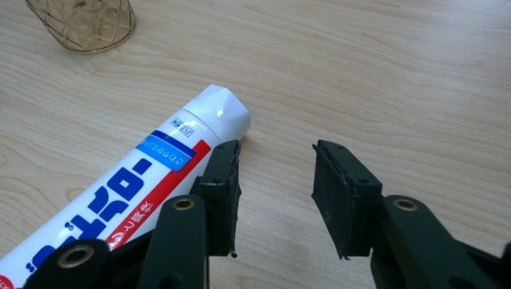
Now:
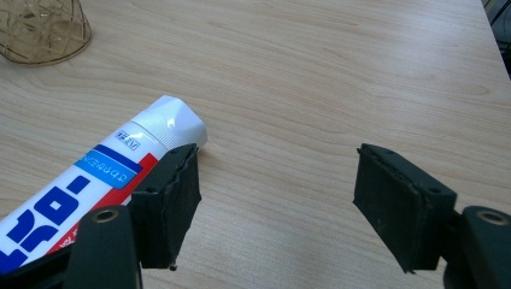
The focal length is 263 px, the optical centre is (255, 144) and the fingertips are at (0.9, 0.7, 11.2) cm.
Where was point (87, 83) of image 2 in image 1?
[135, 70]
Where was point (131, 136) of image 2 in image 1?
[186, 124]
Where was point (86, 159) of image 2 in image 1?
[146, 144]
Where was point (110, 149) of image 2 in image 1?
[167, 135]
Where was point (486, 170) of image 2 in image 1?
out of view
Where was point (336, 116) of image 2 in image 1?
[374, 104]
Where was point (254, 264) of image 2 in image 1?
[294, 242]
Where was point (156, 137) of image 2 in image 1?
[207, 125]
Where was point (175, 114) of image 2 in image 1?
[223, 104]
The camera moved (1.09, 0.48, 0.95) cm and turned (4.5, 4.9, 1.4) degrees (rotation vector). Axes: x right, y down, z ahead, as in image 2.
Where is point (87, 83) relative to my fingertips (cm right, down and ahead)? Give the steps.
Match in image 1: (135, 70)
Lens distortion: small
Corrected for the turn = (135, 70) rotated by (-4.5, -4.9, -1.4) degrees = (108, 92)
Parallax in x = 108 − 87 = 21 px
Pixels from centre = 108 − 255 = -147 px
Depth = (focal length × move right − pixels from centre × move ahead) ÷ parallax = (263 × 1.09 − (-147) × 0.95) ÷ 21 = (286.67 − (-139.65)) ÷ 21 = 426.32 ÷ 21 = 20.3 cm
Right of the camera = (x − centre x) × depth ÷ focal length = (87 − 255) × 20.3 ÷ 263 = -13.0 cm
Down from the camera = (y − centre y) × depth ÷ focal length = (83 − 144) × 20.3 ÷ 263 = -4.7 cm
From the fingertips = (right, down, depth) − fingertips = (-13.0, -4.7, 20.3) − (0.9, 0.7, 11.2) = (-13.9, -5.4, 9.1) cm
Between the fingers? no
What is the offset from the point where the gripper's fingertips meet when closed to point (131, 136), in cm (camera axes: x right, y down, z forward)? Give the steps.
Match in image 1: (186, 124)
Lens distortion: small
Corrected for the turn = (186, 124) rotated by (-4.5, -4.9, -1.4) degrees = (161, 146)
Parallax in x = 161 − 131 = 30 px
Pixels from centre = 161 − 255 = -94 px
Depth = (focal length × move right − pixels from centre × move ahead) ÷ parallax = (263 × 1.09 − (-94) × 0.95) ÷ 30 = (286.67 − (-89.3)) ÷ 30 = 375.97 ÷ 30 = 12.5 cm
Right of the camera = (x − centre x) × depth ÷ focal length = (131 − 255) × 12.5 ÷ 263 = -5.9 cm
Down from the camera = (y − centre y) × depth ÷ focal length = (136 − 144) × 12.5 ÷ 263 = -0.4 cm
From the fingertips = (right, down, depth) − fingertips = (-5.9, -0.4, 12.5) − (0.9, 0.7, 11.2) = (-6.8, -1.1, 1.3) cm
Between the fingers? no
